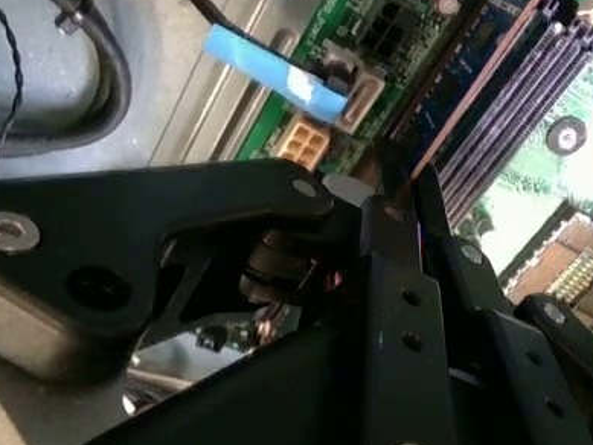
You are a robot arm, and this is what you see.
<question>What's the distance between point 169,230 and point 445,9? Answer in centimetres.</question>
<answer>9.1 cm</answer>
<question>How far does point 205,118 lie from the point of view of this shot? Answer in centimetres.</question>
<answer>18.6 cm</answer>
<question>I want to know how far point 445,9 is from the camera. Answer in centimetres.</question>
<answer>13.8 cm</answer>
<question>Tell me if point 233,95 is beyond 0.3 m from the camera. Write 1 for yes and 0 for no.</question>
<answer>0</answer>
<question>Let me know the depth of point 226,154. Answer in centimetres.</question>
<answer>18.6 cm</answer>
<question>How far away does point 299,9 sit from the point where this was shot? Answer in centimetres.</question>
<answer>16.3 cm</answer>
